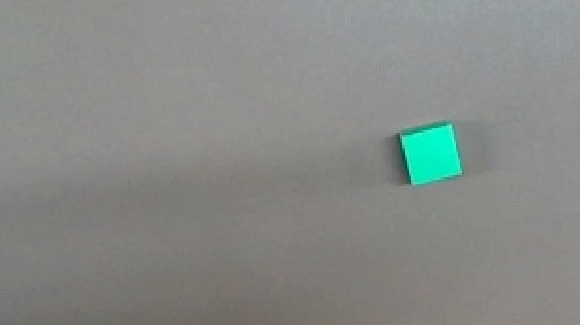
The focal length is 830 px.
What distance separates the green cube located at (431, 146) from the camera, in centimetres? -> about 56 centimetres
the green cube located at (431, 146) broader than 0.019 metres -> yes
